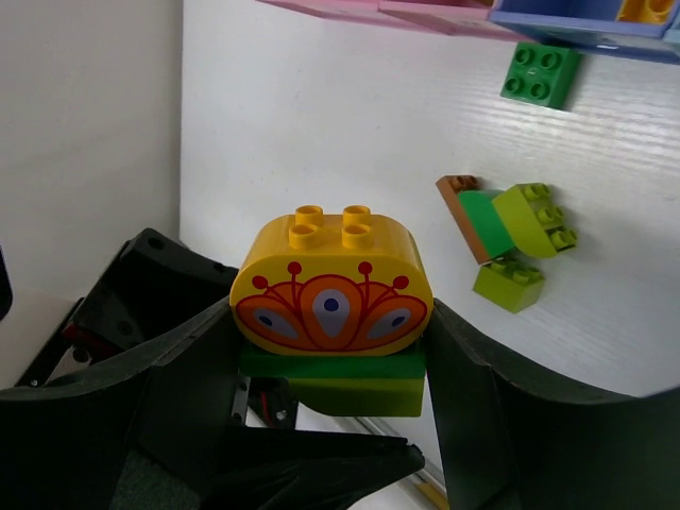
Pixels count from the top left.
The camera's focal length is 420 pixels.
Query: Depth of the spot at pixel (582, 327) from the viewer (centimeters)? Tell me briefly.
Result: Around 25.7 centimetres.
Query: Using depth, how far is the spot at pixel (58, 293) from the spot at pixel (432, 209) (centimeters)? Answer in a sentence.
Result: My estimate is 61.6 centimetres.
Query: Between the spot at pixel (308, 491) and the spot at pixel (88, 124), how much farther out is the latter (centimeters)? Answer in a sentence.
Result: The spot at pixel (88, 124) is farther by 45.2 centimetres.
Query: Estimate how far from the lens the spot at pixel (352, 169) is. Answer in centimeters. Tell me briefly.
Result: Roughly 38.5 centimetres.
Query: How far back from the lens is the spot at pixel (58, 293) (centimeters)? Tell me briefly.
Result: About 64.4 centimetres.
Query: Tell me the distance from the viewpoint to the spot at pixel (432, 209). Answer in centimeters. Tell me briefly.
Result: Maybe 32.6 centimetres.
